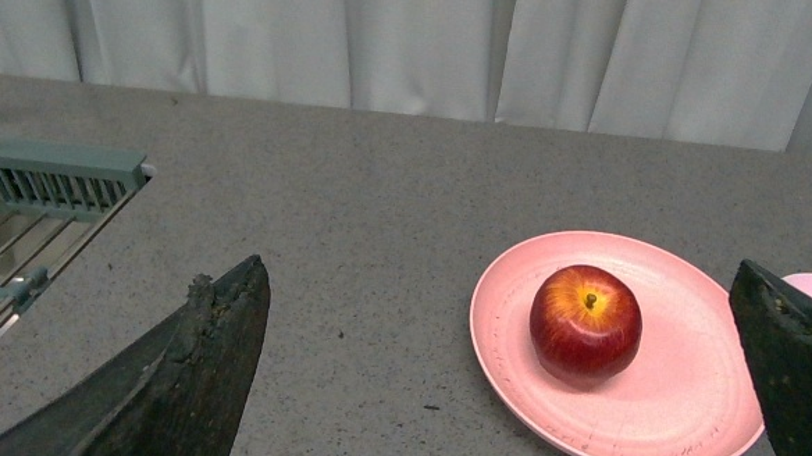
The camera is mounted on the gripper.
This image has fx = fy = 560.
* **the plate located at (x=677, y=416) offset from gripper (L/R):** right by 15.7 cm
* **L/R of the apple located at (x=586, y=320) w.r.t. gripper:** right
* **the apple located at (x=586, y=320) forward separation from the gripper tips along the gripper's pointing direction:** 20.0 cm
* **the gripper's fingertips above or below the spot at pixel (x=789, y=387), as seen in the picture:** above
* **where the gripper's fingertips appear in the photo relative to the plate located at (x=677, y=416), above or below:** above
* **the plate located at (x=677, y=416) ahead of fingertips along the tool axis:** 17.5 cm
